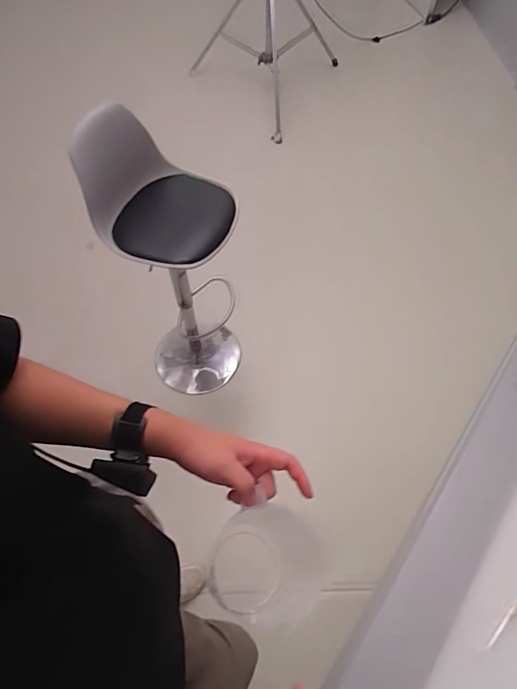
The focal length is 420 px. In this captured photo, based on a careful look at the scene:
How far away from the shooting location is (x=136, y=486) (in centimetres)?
47.3

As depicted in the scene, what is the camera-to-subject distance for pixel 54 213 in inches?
55.68

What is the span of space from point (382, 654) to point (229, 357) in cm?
121.8

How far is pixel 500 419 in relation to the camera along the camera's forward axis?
2.922 feet

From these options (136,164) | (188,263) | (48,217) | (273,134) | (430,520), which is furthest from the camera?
(273,134)

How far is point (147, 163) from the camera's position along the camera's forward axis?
1203 millimetres

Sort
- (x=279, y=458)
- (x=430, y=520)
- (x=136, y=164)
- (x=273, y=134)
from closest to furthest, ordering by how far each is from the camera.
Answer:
(x=279, y=458) → (x=430, y=520) → (x=136, y=164) → (x=273, y=134)

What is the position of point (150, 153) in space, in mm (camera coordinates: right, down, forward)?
(-305, -537, 1184)

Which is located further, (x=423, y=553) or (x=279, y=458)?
(x=423, y=553)

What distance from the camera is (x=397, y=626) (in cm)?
74.1

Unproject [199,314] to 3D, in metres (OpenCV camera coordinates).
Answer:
(-0.233, -0.120, 1.669)

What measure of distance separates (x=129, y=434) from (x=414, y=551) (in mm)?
631

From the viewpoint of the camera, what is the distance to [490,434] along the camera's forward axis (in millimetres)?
886

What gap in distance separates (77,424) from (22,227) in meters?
1.240

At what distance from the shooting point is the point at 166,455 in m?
0.479

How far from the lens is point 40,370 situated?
48.5cm

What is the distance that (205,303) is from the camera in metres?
1.634

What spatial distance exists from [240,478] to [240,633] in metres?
0.607

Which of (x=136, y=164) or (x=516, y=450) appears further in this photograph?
(x=136, y=164)

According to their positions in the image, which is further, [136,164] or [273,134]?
[273,134]

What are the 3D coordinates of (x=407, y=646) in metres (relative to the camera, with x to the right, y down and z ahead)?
(0.251, 0.512, 0.716)

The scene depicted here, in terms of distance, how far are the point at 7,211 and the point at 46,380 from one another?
4.099 ft

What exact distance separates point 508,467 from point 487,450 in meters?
0.046
